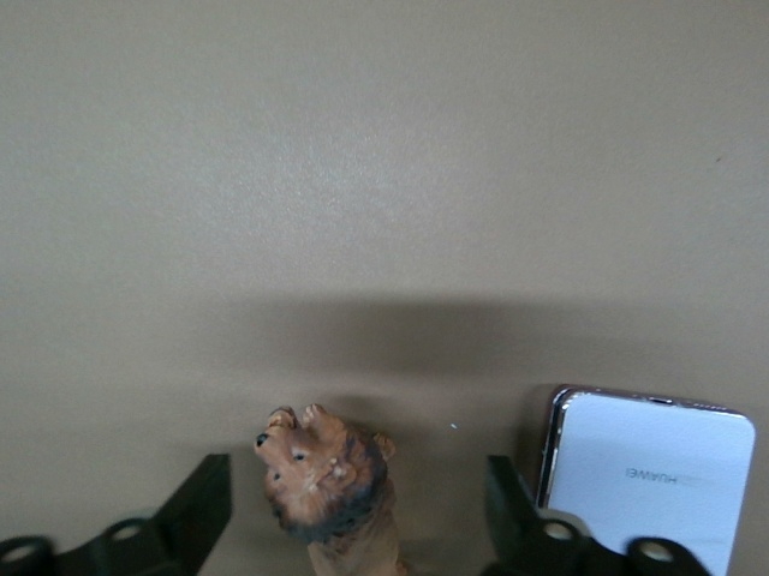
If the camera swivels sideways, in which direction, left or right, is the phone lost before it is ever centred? left
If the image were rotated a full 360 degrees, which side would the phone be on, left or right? right
